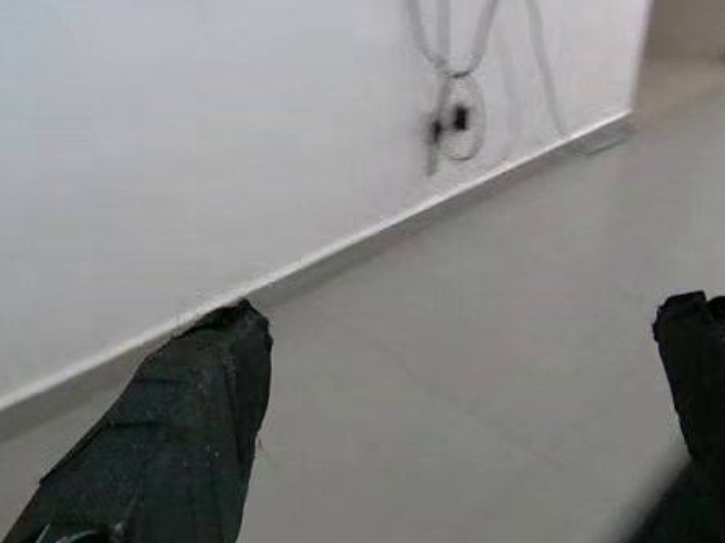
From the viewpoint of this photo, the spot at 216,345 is 8.9 centimeters away.
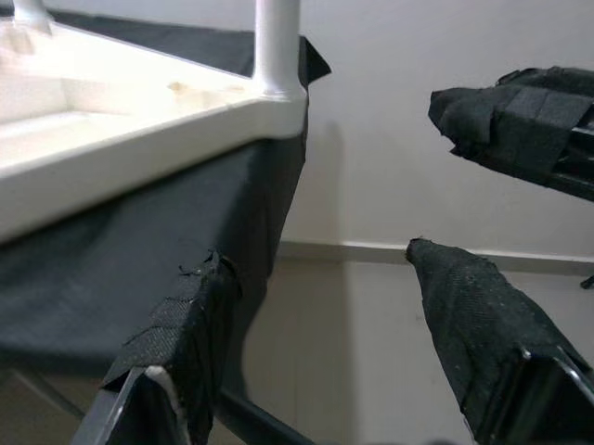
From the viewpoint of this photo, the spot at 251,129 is 37.2 centimeters away.
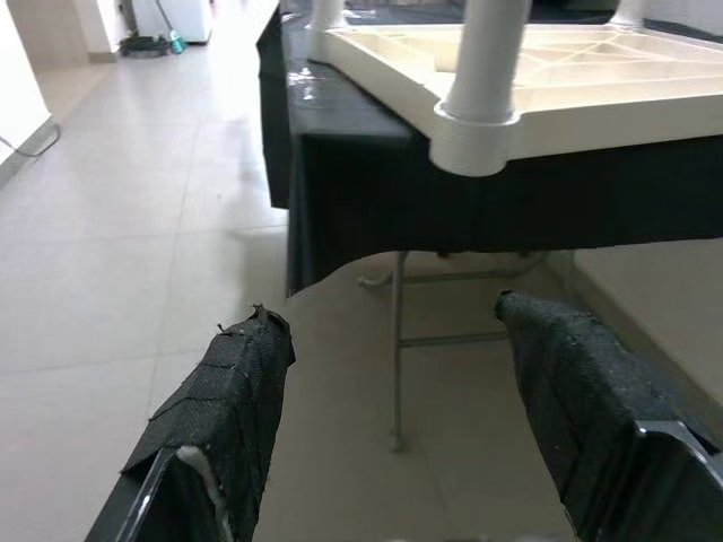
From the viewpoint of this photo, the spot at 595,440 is 6.6 centimeters away.
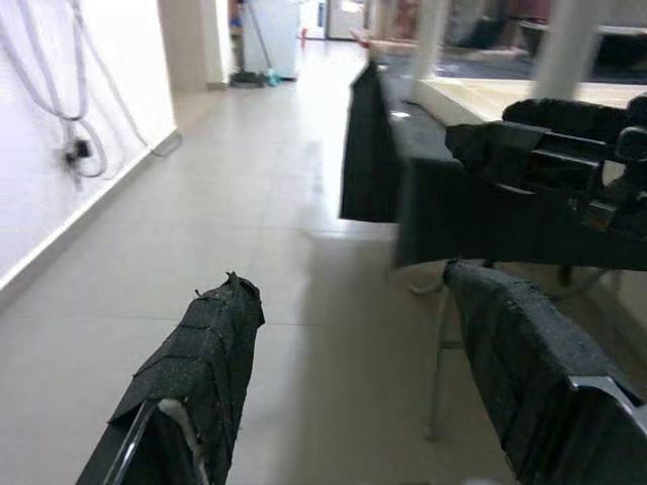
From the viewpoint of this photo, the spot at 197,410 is 6.5 centimeters away.
